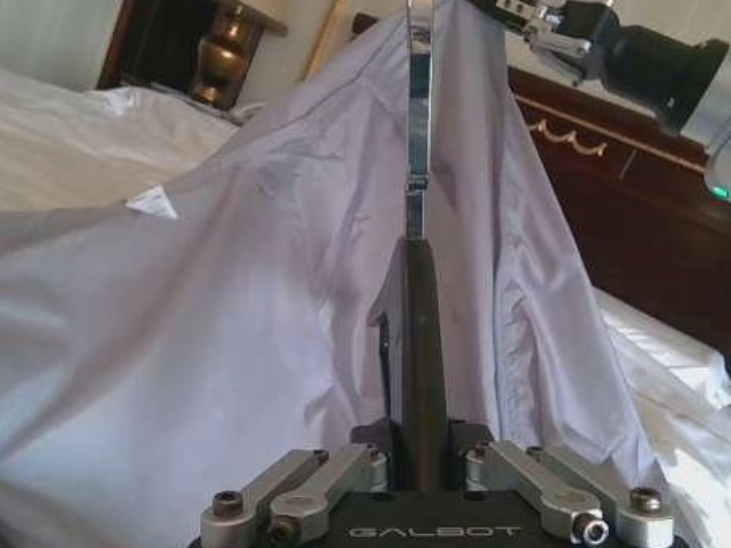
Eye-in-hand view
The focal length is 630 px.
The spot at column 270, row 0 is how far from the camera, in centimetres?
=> 259.2 cm
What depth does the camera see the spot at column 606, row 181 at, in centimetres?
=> 194.7 cm
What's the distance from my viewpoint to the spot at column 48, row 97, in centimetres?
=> 144.9 cm
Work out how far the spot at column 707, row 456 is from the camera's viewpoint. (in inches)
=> 32.2 in
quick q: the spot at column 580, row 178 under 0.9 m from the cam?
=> no
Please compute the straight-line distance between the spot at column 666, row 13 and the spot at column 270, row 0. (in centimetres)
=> 150.8 cm
